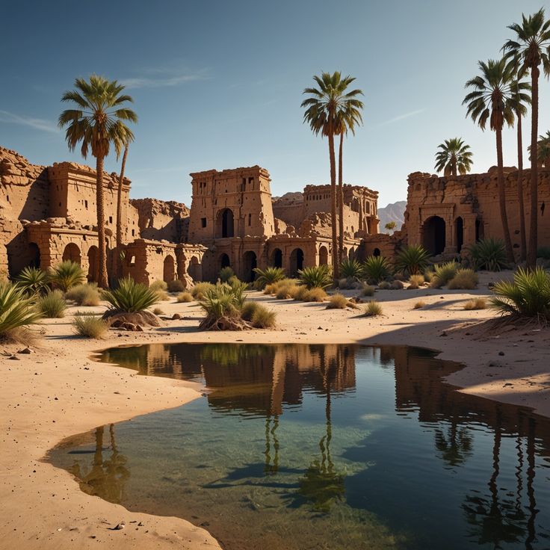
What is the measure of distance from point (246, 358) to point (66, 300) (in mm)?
16021

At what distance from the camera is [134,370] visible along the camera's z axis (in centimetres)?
1034

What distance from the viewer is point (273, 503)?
4492 millimetres

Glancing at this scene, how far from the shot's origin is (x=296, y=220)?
61.5m

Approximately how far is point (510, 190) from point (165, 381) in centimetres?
3414

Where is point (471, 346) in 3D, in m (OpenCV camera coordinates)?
(4.89, 1.78, 12.52)

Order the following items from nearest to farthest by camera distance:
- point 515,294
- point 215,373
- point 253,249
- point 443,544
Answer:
1. point 443,544
2. point 215,373
3. point 515,294
4. point 253,249

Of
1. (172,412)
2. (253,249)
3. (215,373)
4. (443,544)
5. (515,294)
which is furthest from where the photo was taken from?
(253,249)

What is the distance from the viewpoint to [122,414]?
23.7ft

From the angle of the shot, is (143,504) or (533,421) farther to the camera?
(533,421)

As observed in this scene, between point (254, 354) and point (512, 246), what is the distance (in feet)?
92.4

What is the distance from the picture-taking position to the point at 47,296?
2014 cm

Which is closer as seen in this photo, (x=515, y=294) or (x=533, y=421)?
(x=533, y=421)

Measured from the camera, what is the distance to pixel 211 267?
4316 centimetres

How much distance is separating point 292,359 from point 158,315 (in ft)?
34.6

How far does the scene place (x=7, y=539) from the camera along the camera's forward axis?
3.63 meters

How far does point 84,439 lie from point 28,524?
232 centimetres

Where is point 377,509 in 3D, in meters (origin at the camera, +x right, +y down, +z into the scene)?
(0.90, 2.06, 4.41)

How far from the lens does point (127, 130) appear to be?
94.9 feet

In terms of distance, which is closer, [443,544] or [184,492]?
[443,544]

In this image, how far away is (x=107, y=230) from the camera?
33.8 metres

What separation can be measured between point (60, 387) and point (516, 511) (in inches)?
266

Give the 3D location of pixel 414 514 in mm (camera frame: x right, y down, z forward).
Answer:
(1199, 2061, 4320)
